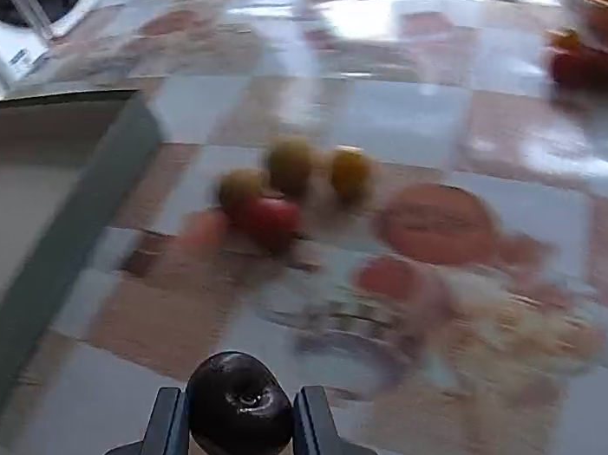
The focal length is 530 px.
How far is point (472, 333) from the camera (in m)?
0.179
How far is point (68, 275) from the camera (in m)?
0.256
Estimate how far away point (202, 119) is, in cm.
30.6
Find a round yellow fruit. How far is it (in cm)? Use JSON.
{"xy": [349, 174], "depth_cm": 22.4}
